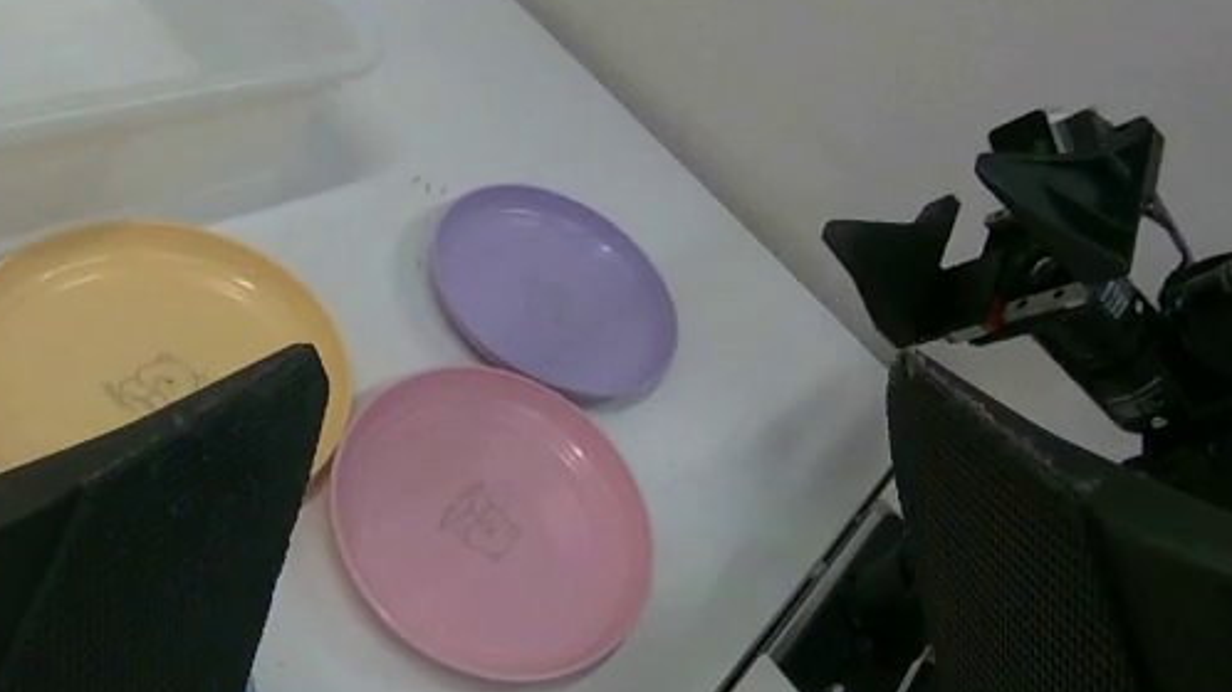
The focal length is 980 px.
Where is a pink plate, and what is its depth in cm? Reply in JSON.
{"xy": [486, 512], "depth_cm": 57.3}
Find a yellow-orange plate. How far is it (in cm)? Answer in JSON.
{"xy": [102, 322], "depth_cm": 52.7}
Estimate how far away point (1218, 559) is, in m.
0.070
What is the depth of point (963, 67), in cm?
81.5
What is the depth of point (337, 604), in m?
0.492
